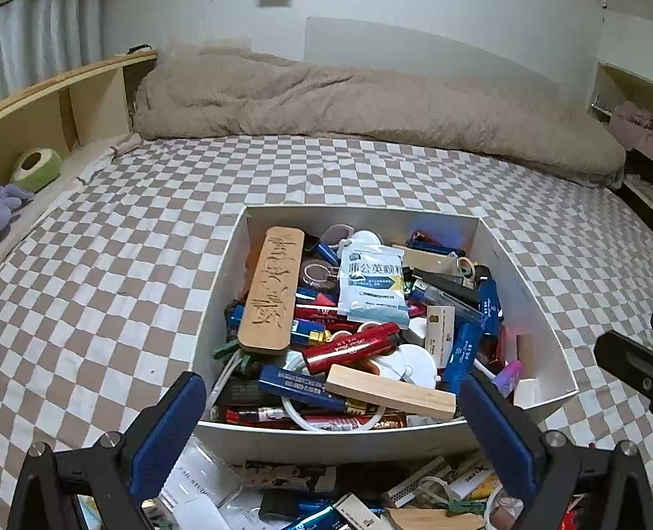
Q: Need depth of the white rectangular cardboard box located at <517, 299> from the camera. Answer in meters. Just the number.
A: 0.278
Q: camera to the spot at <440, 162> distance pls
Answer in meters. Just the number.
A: 0.788
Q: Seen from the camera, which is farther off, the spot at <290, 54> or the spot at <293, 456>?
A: spot at <290, 54>
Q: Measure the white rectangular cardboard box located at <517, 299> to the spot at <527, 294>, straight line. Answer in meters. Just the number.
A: 0.017
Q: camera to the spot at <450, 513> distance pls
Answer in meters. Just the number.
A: 0.180
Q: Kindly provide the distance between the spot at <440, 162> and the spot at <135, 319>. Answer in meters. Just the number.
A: 0.810
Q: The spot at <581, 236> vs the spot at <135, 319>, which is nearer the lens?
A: spot at <135, 319>
